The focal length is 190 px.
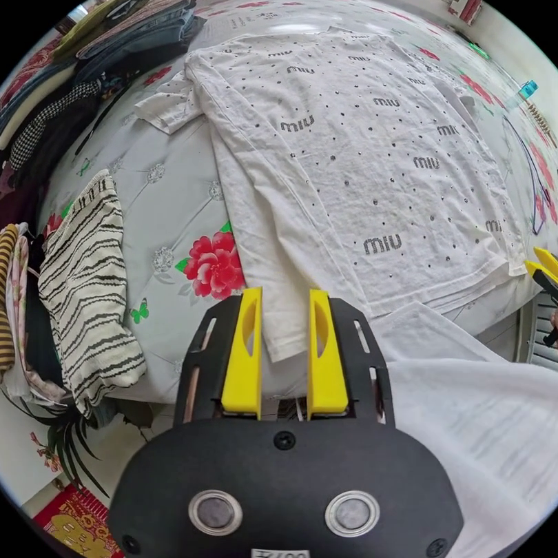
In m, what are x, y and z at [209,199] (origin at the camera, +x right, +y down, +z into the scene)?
(-0.094, -0.107, 0.240)

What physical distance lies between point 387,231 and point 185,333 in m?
0.287

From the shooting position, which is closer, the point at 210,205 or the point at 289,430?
the point at 289,430

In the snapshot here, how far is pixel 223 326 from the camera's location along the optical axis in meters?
0.090

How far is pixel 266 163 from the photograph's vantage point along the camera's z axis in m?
0.218

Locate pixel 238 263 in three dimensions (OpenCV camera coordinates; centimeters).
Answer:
(-5.0, -1.9, 23.1)

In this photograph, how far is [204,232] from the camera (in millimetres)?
239

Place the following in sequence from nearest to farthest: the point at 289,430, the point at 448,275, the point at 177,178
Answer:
the point at 289,430, the point at 448,275, the point at 177,178

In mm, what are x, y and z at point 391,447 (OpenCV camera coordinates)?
(33, 51, 38)

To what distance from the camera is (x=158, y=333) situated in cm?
23.5

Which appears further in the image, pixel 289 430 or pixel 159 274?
pixel 159 274

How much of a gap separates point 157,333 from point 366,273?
0.285 m

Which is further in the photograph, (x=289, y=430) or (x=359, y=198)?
(x=359, y=198)

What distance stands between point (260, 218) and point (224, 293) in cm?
9.9

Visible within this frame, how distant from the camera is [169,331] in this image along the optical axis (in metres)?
0.233

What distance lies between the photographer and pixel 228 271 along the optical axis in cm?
23.2

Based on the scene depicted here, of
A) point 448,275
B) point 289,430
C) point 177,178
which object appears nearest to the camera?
point 289,430

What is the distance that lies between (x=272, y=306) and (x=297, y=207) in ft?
0.379

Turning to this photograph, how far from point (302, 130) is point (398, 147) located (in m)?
0.142

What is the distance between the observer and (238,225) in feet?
0.744

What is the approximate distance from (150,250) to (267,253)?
0.575 feet

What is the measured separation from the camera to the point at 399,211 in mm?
211

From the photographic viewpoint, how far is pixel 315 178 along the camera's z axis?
8.65 inches
